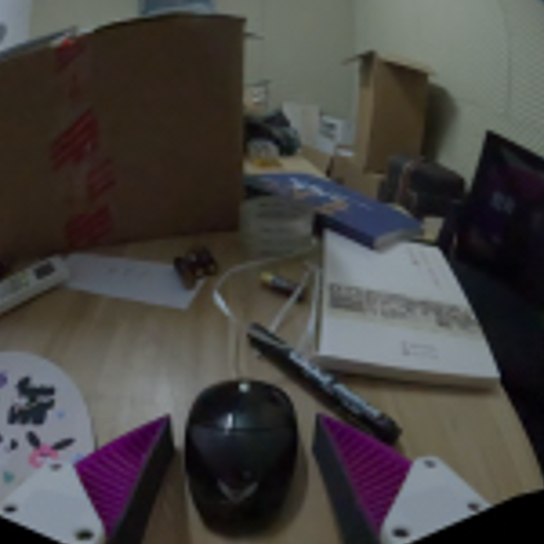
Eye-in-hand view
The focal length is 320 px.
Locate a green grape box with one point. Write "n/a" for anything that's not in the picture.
n/a
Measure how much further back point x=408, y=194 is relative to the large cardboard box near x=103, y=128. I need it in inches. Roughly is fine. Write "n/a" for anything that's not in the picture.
approx. 48 inches
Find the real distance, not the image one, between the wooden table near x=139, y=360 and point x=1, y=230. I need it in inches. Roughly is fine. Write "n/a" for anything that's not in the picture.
approx. 13 inches
